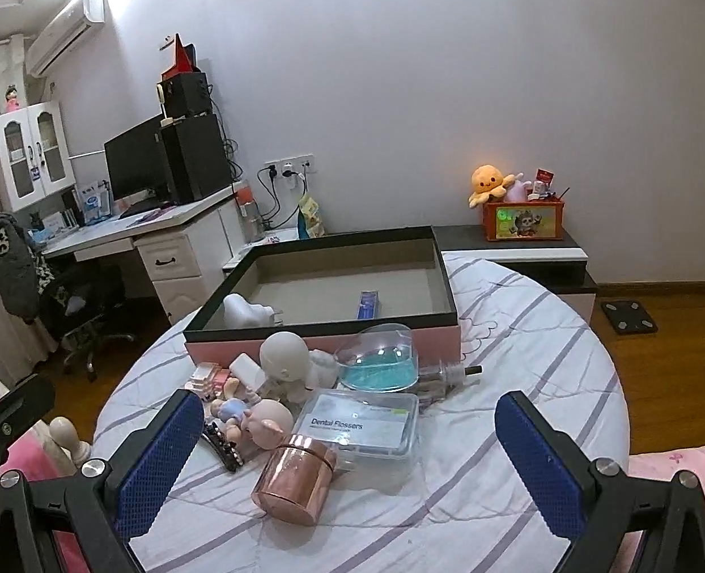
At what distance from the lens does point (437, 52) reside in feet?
3.858

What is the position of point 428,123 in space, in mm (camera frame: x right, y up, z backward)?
(319, 686, -1335)

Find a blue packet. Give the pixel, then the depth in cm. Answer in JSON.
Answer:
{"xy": [369, 304], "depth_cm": 39.8}

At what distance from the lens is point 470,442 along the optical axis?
23.3cm

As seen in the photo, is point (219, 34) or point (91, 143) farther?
point (91, 143)

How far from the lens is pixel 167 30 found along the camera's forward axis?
1.282 metres

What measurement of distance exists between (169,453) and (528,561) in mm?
203

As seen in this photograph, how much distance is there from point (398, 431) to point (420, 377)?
75mm

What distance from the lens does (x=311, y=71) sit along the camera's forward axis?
1.316 metres

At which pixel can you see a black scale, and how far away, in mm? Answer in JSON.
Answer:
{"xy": [629, 315], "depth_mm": 1278}

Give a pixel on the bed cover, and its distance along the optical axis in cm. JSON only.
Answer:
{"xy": [439, 530], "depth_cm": 17.6}

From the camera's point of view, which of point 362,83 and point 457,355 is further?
point 362,83

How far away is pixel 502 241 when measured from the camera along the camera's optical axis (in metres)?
1.285

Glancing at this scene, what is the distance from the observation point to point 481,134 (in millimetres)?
1304

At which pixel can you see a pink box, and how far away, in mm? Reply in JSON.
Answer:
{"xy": [445, 340], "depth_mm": 302}

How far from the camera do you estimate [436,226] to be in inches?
60.10

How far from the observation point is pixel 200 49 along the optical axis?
1323 millimetres

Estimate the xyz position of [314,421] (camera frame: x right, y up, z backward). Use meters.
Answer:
(-0.028, -0.100, -0.244)

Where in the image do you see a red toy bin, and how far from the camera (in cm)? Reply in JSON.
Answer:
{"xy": [524, 221], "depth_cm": 122.9}

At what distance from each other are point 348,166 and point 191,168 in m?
0.689

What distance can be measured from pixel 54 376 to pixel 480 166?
2688 mm

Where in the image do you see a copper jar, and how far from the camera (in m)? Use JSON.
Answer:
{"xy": [297, 478], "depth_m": 0.195}

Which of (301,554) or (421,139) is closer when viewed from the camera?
(301,554)
